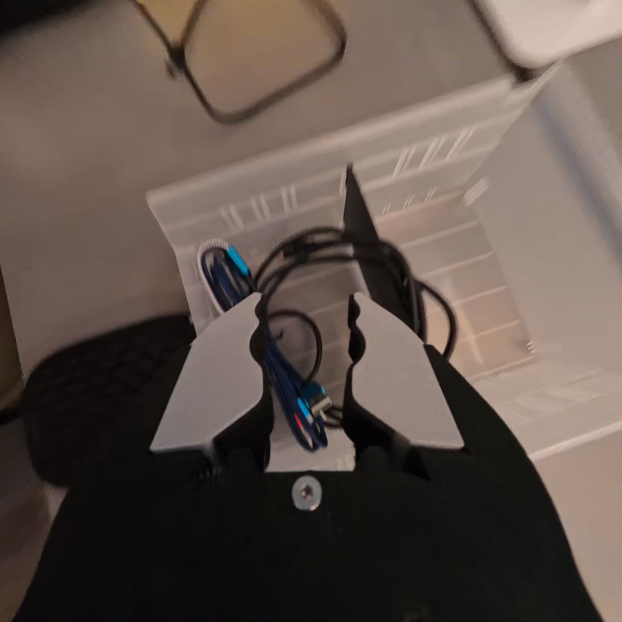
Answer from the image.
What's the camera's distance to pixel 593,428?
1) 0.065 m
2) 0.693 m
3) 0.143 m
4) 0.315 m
3)
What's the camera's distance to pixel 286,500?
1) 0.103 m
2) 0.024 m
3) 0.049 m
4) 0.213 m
3)
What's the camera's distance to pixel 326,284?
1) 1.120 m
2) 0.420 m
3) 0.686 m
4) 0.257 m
4)
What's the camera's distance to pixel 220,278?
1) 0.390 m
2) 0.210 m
2)
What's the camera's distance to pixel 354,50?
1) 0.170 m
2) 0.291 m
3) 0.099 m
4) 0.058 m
2)
